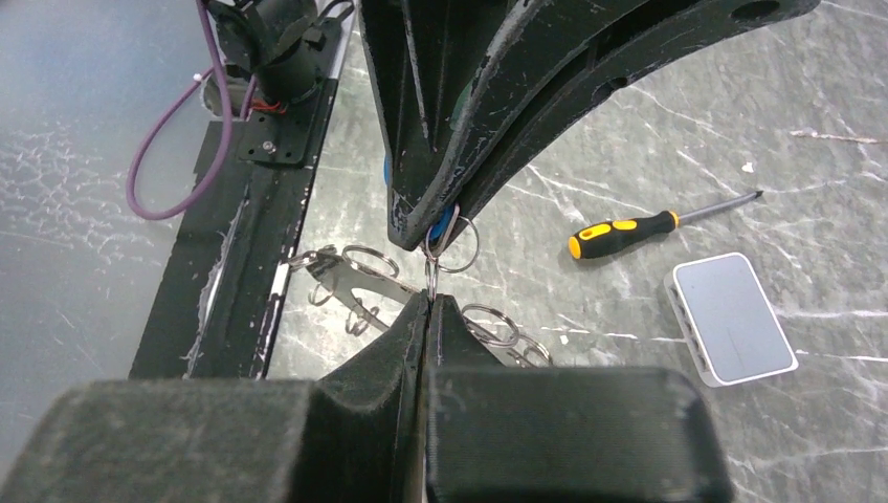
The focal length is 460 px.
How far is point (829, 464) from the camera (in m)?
0.353
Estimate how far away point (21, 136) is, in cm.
49.5
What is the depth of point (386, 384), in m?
0.077
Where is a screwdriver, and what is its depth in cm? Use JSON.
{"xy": [605, 238], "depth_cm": 39.9}
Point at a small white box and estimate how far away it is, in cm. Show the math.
Location: (741, 351)
Edges: (704, 259), (752, 378)
Size in the image = √((752 - 704)² + (378 - 259)²) = 128 px
Actual size ≈ 10.2 cm
Depth = focal length × actual size / size in the image = 460 × 10.2 / 128 = 36.7 cm
